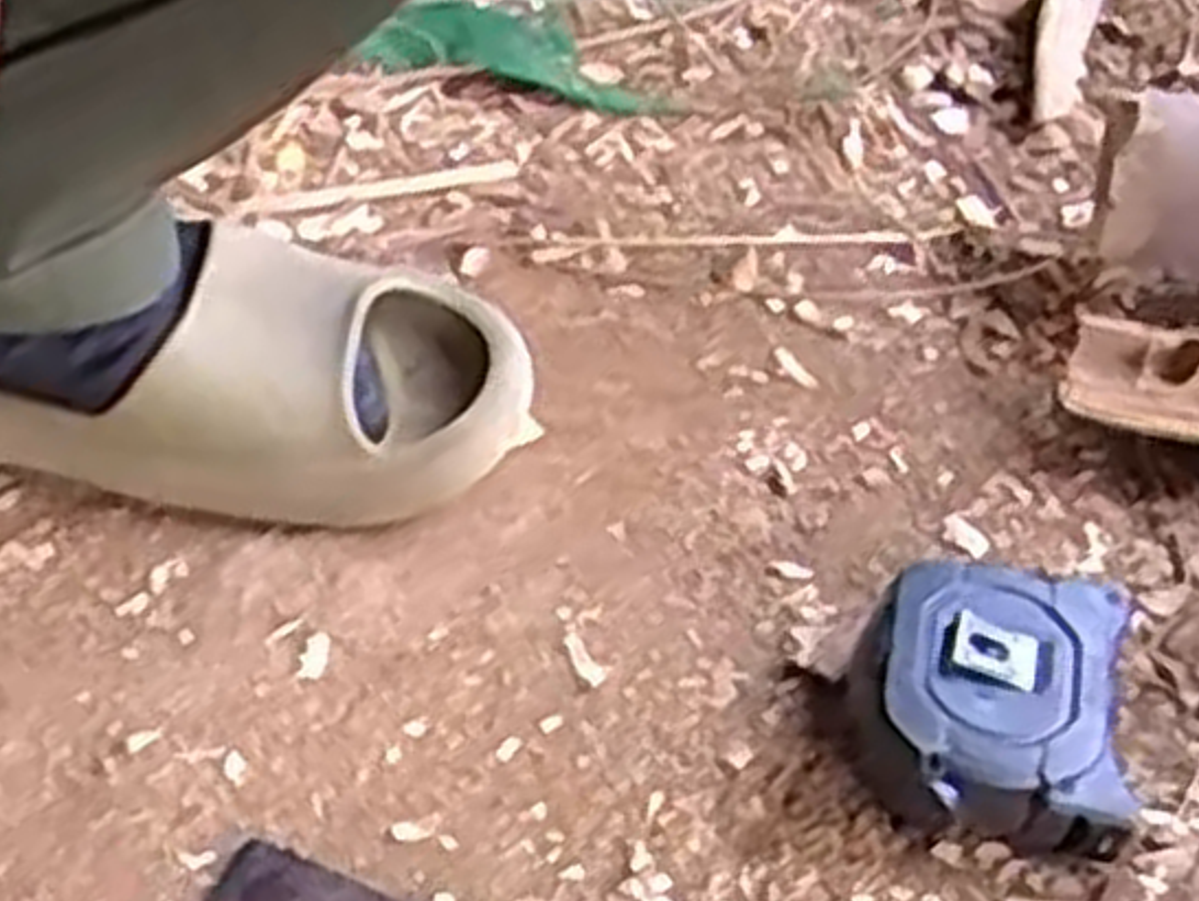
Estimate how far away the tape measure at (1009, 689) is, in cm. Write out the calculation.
Edge pixels: (844, 699), (1118, 699)
Real span ≈ 8.2 cm
Apparent span = 1118 - 844 = 274 px
Focal length ≈ 1710 px
Distance from the camera = focal length × real span / apparent span = 1710 × 8.2 / 274 = 51.2 cm
